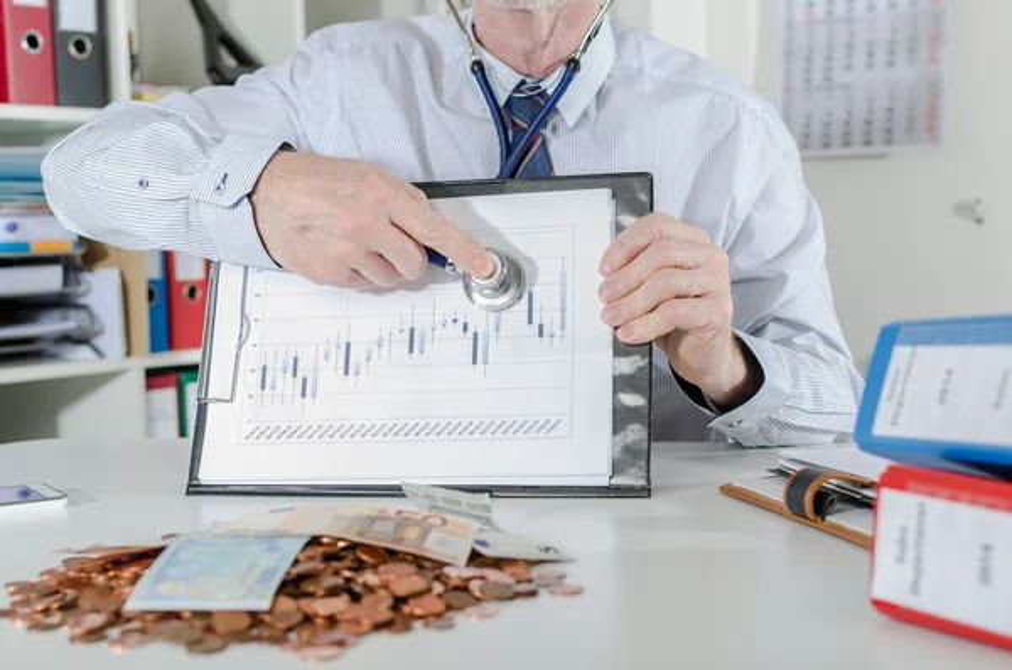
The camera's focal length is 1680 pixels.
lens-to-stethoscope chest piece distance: 112.3 cm.
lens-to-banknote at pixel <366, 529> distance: 96.0 cm.
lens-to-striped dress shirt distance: 152.2 cm.
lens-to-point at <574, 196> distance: 114.4 cm.
